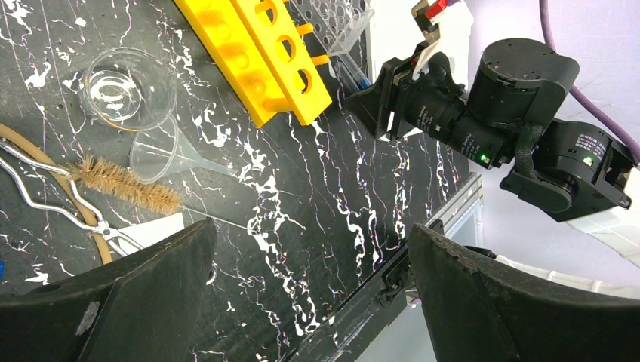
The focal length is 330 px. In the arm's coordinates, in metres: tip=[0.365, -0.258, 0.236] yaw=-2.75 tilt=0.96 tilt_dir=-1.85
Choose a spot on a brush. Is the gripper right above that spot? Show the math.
Brush: at (96, 173)
Going straight down, the gripper lands at: (161, 173)
Error right in the picture ~ -0.052 m
Error up in the picture ~ 0.006 m
Picture right, in the arm's axes = (cos(yaw), sin(yaw)) = (cos(-2.75), sin(-2.75)) = (-0.924, -0.382)
Picture up, in the arm's axes = (-sin(yaw), cos(yaw)) = (0.382, -0.924)
Move = error right * picture right + error up * picture up = -0.052 * (-0.924, -0.382) + 0.006 * (0.382, -0.924) = (0.050, 0.014) m
Target = tip + move = (0.365, -0.258) + (0.050, 0.014) = (0.415, -0.244) m
Distance to move = sqrt(0.050**2 + 0.014**2) = 0.052 m
Lined up (within 0.02 m)? 0.052 >= 0.02, so no
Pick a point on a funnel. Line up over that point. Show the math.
Funnel: at (158, 145)
Going straight down, the gripper lands at: (161, 173)
Error right in the picture ~ 0.002 m
Error up in the picture ~ 0.025 m
Picture right, in the arm's axes = (cos(yaw), sin(yaw)) = (cos(-2.75), sin(-2.75)) = (-0.924, -0.382)
Picture up, in the arm's axes = (-sin(yaw), cos(yaw)) = (0.382, -0.924)
Move = error right * picture right + error up * picture up = 0.002 * (-0.924, -0.382) + 0.025 * (0.382, -0.924) = (0.008, -0.024) m
Target = tip + move = (0.365, -0.258) + (0.008, -0.024) = (0.373, -0.282) m
Distance to move = sqrt(0.008**2 + (-0.024)**2) = 0.025 m
Lined up before moving (within 0.02 m)? 0.025 >= 0.02, so no
